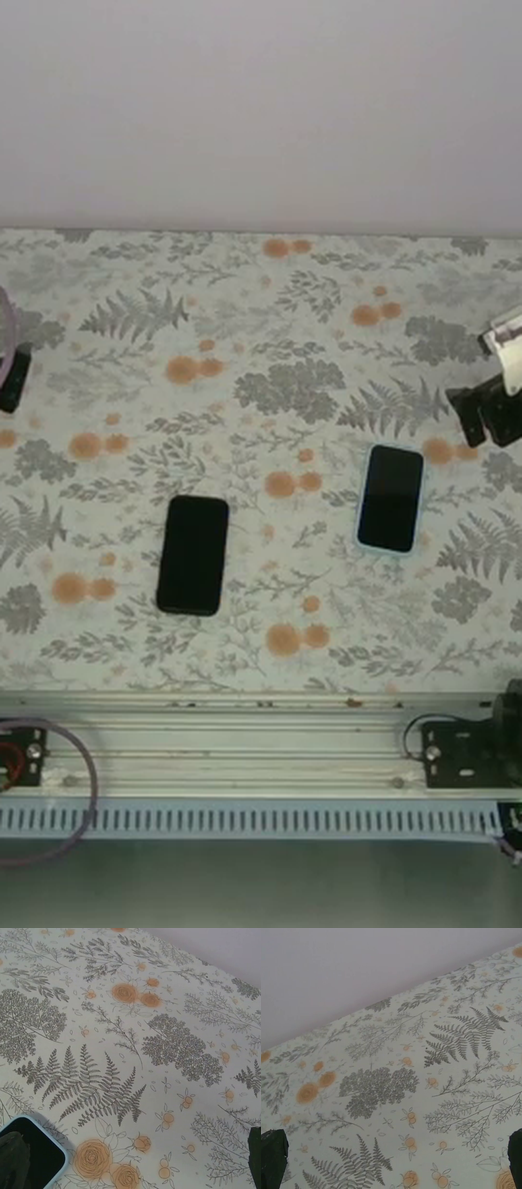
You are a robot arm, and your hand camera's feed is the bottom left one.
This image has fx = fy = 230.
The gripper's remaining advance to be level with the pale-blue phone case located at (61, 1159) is 0.094 meters.
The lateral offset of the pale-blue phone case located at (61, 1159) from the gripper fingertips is 0.078 meters to the left.
